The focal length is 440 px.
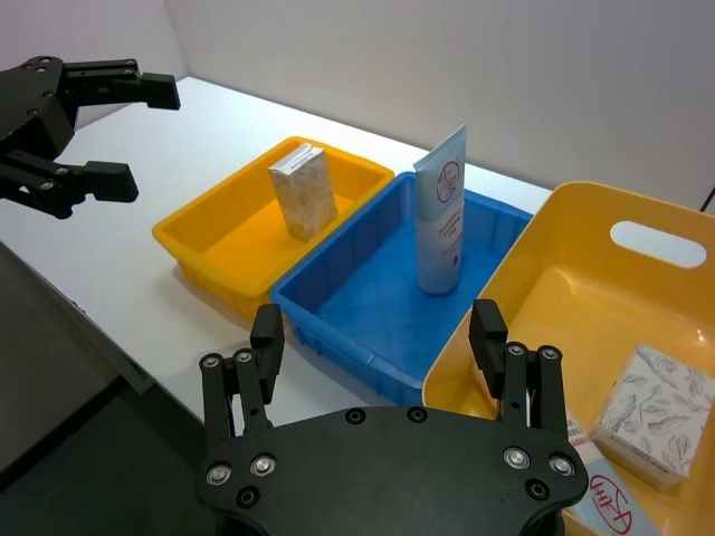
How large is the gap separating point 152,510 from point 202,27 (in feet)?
3.458

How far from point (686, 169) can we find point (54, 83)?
0.578 m

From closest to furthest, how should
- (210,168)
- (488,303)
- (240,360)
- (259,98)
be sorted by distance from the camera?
1. (240,360)
2. (488,303)
3. (210,168)
4. (259,98)

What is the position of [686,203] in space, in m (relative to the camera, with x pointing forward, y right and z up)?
(0.508, 0.382, 0.073)

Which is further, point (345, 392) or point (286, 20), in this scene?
point (286, 20)

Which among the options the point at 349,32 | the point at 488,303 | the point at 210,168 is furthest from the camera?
the point at 210,168

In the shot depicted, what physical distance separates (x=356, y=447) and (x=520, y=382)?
61 millimetres

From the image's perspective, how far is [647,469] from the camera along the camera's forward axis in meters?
0.326

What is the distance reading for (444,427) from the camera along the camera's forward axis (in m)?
0.116

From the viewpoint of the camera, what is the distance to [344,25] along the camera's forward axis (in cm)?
61.7

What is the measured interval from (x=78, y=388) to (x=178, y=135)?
2.618 ft

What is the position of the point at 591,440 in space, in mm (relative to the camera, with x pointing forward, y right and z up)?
(350, 187, -141)

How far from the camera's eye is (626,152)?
0.504 meters

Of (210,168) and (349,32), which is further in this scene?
(210,168)

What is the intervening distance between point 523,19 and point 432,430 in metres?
0.492

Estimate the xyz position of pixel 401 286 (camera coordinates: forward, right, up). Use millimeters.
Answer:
(507, 49, -23)

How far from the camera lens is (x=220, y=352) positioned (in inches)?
18.52

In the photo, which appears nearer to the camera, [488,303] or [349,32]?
[488,303]

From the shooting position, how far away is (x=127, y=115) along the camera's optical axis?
872mm

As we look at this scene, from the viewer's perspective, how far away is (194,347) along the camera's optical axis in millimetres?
479

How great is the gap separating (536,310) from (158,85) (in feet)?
1.316

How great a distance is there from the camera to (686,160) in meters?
0.471

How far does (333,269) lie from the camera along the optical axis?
0.478 m
